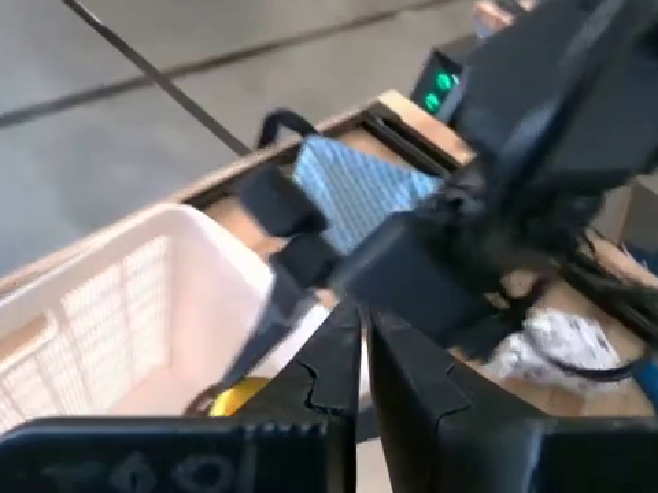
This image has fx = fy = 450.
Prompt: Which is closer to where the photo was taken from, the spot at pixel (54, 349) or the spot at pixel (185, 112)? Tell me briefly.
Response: The spot at pixel (54, 349), it seems.

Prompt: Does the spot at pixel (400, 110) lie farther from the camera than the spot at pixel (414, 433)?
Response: Yes

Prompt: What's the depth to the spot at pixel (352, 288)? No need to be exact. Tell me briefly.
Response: Around 20 cm.

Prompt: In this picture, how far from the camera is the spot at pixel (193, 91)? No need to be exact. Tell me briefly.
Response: Estimated at 220 cm.

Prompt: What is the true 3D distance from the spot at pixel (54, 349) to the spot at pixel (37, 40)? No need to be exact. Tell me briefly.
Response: 238 cm or so.

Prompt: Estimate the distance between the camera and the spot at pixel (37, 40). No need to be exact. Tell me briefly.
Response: I'd estimate 207 cm.

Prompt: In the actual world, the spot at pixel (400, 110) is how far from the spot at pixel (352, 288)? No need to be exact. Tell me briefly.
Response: About 79 cm.

